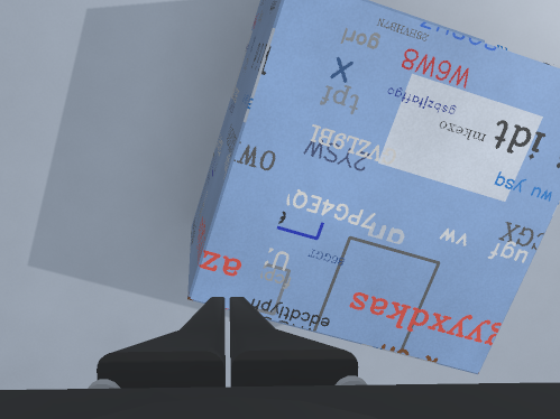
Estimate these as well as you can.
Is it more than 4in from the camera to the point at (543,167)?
Yes.
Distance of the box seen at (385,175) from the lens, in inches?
7.6
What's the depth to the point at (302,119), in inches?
7.3
